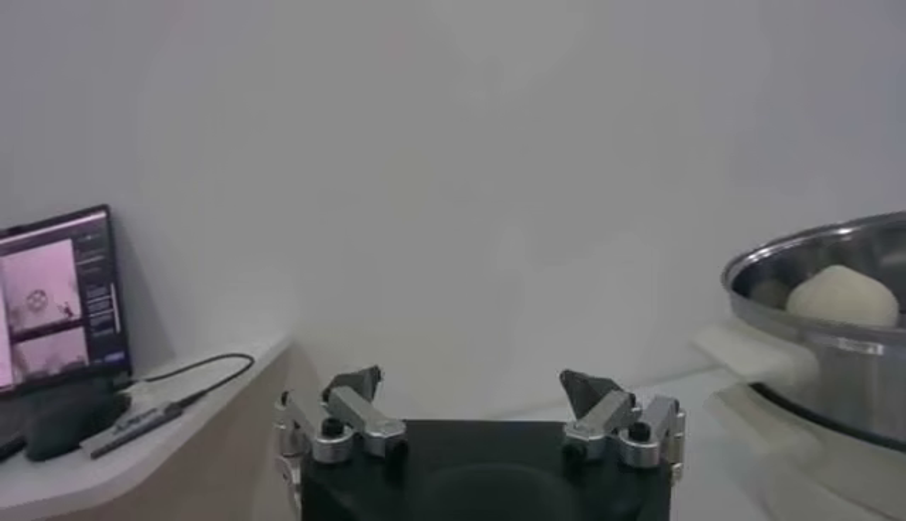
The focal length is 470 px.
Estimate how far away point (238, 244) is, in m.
0.675
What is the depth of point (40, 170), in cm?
68.5
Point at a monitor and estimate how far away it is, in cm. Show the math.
Pixel: (64, 343)
Endpoints: (44, 221), (66, 381)
Size in the image = sqrt((66 - 44)^2 + (381 - 221)^2) = 162 px
True size ≈ 23.9 cm
Distance = focal length * true size / size in the image = 470 * 23.9 / 162 = 69.3 cm
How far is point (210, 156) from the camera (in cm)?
66.1
